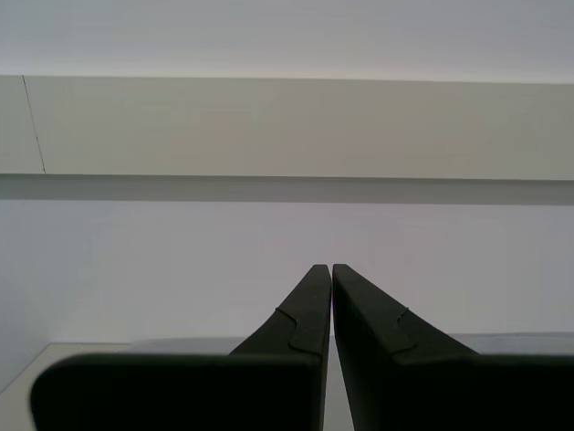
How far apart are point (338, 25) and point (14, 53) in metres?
0.394

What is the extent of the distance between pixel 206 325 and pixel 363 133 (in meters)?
0.397

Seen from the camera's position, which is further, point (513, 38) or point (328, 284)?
point (513, 38)

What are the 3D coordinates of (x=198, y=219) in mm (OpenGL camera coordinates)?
(-132, -6, -540)

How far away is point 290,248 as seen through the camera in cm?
55.4

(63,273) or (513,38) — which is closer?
(513,38)

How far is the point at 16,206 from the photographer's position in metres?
0.534

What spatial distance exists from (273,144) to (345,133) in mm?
92

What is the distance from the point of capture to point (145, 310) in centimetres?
59.2

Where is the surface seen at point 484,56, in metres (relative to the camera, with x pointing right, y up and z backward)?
(0.246, 0.199, -0.441)

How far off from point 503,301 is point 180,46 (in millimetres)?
619

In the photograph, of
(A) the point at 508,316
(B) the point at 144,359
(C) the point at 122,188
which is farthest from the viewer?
(A) the point at 508,316

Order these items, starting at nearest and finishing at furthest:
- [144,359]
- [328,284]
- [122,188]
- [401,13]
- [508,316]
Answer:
[144,359], [328,284], [401,13], [122,188], [508,316]

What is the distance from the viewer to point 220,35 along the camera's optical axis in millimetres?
435

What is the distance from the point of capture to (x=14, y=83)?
439 mm

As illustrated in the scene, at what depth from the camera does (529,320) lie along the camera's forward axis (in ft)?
1.950

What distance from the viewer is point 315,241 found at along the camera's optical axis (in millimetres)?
550

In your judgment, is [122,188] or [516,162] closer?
[516,162]

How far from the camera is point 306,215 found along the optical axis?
21.12 inches

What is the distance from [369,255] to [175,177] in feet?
1.023

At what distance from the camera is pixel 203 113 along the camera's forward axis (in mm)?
447

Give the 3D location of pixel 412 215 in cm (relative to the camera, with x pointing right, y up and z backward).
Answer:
(18.8, 0.1, -53.5)

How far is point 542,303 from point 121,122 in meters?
0.699
